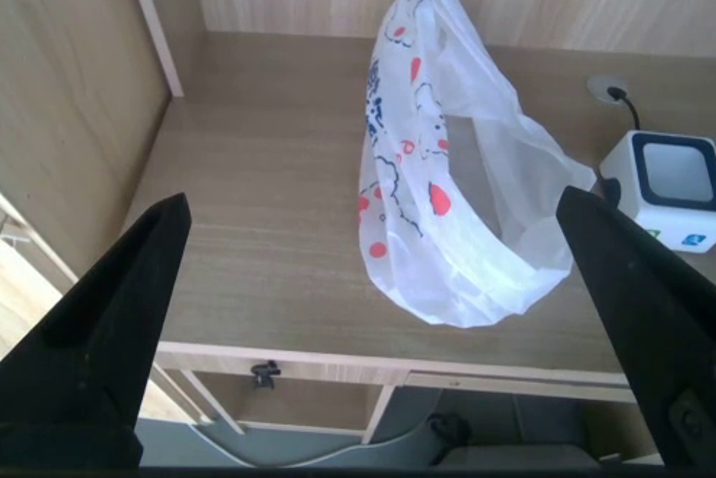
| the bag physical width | 27.0 cm |
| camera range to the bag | 37.8 cm |
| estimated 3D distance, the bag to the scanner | 27.5 cm |
